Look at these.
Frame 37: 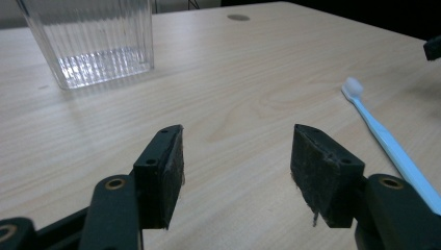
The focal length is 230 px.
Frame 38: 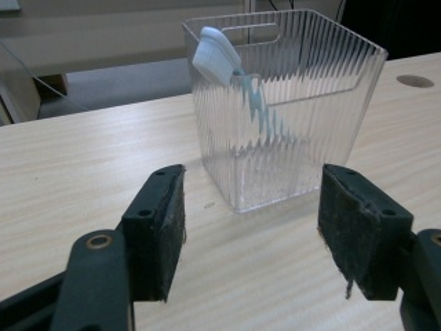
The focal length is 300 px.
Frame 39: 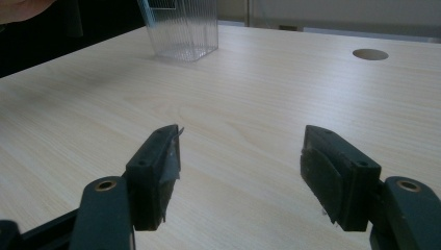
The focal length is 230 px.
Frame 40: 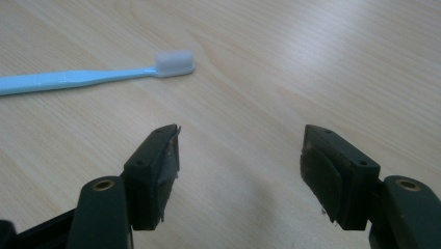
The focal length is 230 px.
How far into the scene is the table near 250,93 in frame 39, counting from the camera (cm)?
29.3 cm.

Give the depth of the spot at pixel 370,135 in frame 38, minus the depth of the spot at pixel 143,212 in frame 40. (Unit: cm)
23.5 cm.

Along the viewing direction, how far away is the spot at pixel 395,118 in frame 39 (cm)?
23.3 cm.

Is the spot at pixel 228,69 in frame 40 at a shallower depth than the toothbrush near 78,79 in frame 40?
No.

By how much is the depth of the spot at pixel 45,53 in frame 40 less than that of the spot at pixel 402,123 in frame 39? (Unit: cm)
5.7 cm.

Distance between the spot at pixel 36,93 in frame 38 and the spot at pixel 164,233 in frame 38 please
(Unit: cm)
214.2 cm.

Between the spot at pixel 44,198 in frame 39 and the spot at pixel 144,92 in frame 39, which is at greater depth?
The spot at pixel 144,92 in frame 39.

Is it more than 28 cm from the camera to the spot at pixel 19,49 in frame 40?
No.

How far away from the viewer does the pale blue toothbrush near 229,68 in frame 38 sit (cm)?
13.8 cm.

